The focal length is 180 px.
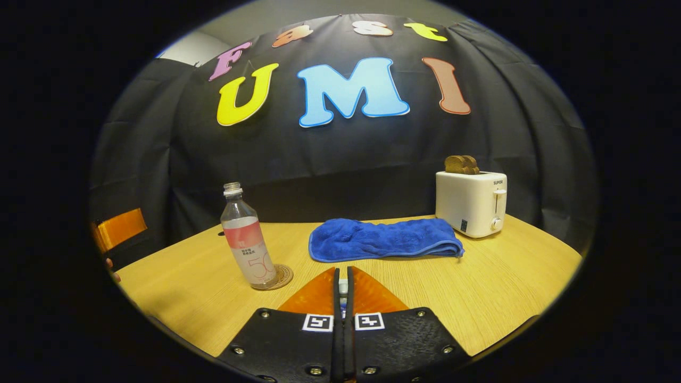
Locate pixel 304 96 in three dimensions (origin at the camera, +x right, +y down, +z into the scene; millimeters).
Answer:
(-142, -432, 542)

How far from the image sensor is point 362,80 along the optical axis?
503 millimetres

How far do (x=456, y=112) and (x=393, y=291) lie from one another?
0.701 metres

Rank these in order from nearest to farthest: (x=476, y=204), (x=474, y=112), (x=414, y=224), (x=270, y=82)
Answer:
(x=476, y=204) → (x=414, y=224) → (x=474, y=112) → (x=270, y=82)

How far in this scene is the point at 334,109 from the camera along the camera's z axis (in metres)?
0.537

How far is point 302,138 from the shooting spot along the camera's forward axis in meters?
0.569

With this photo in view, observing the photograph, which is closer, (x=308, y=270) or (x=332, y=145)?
(x=308, y=270)

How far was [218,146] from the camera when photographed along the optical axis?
603 millimetres

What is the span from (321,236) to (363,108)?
0.489 m

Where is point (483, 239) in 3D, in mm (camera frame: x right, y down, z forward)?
(339, 117, 292)

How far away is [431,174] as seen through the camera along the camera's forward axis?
535 mm

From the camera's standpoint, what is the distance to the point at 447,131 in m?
0.500

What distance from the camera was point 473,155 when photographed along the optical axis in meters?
0.501

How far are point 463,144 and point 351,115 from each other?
43.8 cm

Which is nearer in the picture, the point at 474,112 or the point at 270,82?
the point at 474,112

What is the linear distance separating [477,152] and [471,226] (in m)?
0.408

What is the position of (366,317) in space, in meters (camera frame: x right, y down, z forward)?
(0.013, 0.069, 0.065)

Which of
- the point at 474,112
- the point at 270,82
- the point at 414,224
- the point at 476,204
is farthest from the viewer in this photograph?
the point at 270,82

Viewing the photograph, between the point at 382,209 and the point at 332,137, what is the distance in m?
0.332

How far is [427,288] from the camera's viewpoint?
198 millimetres

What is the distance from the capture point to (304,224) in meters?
0.610

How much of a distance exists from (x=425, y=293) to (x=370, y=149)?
493 millimetres

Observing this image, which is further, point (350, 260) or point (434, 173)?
point (434, 173)
